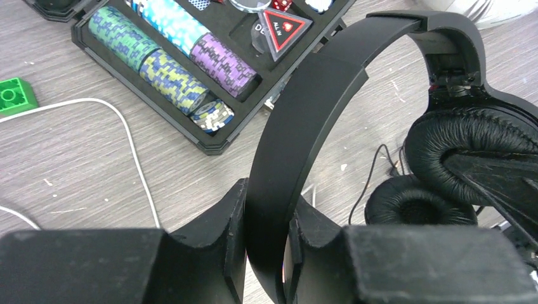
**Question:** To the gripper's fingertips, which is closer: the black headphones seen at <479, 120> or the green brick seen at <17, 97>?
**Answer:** the black headphones

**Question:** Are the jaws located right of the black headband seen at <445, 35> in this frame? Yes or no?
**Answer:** no

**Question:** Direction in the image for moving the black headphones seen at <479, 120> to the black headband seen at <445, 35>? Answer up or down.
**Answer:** up

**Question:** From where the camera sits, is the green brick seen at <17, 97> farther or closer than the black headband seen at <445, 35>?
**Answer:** farther

